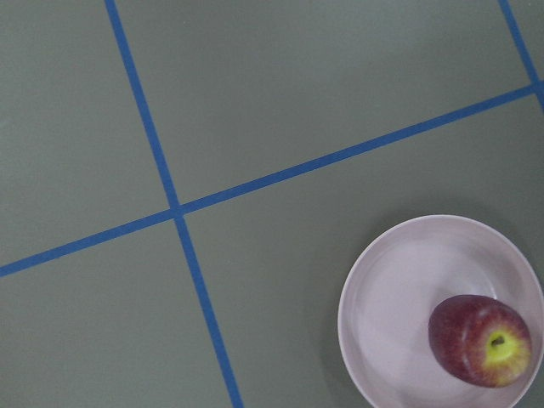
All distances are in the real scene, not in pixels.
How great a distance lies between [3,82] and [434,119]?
1.468 ft

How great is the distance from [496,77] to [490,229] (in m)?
0.17

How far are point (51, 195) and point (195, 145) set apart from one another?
0.496 ft

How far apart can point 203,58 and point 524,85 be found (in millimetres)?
341

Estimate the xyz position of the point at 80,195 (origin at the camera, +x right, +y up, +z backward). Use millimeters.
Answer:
(-192, 10, -395)

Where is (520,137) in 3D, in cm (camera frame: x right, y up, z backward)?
(26.1, 7.2, -41.3)

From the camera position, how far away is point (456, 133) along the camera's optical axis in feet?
1.35

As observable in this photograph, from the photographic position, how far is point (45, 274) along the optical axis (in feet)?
1.27

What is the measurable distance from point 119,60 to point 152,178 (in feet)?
0.42

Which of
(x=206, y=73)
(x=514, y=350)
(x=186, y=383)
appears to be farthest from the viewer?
(x=206, y=73)

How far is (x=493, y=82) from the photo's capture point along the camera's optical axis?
0.42 m

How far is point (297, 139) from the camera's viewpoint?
40.7cm

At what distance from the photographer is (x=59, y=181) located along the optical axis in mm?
395

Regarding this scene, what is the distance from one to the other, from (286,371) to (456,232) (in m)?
0.21

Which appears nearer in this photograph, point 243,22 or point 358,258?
point 358,258

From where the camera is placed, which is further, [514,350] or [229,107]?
[229,107]

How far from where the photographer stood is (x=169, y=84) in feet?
1.34

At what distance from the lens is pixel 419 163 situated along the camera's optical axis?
1.337 feet

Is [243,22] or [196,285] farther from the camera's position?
[243,22]

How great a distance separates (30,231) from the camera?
390 mm

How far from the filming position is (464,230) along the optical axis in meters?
0.38

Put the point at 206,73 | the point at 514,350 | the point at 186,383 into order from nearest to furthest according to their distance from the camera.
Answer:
1. the point at 514,350
2. the point at 186,383
3. the point at 206,73

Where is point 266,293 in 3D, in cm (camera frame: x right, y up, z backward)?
(-0.6, -8.7, -39.2)
